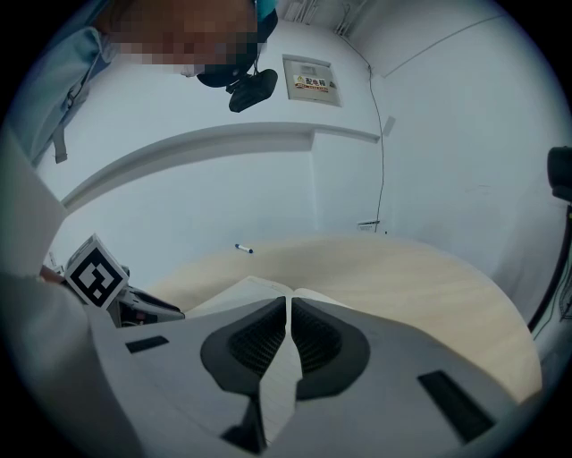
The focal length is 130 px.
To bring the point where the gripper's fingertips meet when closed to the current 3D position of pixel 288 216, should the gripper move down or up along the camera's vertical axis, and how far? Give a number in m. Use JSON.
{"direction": "up", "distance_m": 0.163}

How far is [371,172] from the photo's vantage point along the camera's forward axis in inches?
42.66

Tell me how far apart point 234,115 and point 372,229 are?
145.3 centimetres

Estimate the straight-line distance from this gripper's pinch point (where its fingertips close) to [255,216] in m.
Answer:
0.96

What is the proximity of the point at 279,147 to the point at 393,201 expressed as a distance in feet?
3.81

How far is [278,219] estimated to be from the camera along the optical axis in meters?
1.07

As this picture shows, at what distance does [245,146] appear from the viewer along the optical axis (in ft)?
2.92

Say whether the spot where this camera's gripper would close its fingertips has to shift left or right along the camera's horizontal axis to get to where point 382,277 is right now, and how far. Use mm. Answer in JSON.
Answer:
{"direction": "right", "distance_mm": 229}

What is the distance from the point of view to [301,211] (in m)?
1.11

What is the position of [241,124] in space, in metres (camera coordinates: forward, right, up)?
(0.737, -0.322, 0.697)

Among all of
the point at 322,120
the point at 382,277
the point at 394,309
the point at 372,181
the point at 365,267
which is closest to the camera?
the point at 394,309

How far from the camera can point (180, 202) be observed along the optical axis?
847 mm

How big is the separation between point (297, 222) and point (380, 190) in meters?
0.88

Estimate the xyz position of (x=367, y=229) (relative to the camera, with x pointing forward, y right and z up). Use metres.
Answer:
(1.168, 0.730, 0.001)

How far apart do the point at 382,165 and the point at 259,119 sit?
3.817ft

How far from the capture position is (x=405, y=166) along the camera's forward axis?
0.92m

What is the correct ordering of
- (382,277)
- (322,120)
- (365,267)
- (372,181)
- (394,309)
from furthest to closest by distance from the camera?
(372,181), (322,120), (365,267), (382,277), (394,309)

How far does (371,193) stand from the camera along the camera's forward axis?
1125 millimetres

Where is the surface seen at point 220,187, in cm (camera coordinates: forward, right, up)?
(90.9, -51.7, 31.2)

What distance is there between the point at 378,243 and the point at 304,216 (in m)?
0.70

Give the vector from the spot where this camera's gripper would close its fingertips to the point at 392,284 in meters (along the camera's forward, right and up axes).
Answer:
(0.136, 0.232, -0.069)

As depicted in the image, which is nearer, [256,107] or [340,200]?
[256,107]

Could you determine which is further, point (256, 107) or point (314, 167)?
point (314, 167)

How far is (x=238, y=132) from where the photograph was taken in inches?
32.49

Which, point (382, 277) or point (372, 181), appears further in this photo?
point (372, 181)

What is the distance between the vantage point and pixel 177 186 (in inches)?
32.17

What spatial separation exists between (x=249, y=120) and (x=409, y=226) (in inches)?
60.71
